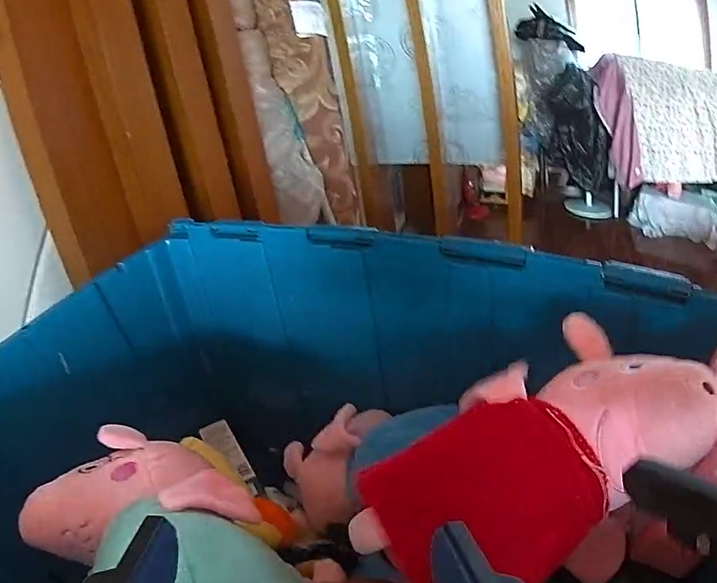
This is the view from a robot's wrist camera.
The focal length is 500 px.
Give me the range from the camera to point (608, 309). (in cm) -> 30.9 cm
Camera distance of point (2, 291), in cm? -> 60.2 cm
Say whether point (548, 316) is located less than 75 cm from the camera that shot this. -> yes
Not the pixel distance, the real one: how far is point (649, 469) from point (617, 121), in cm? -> 350.2 cm
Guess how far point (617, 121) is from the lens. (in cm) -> 293.3 cm
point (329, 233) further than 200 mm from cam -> yes
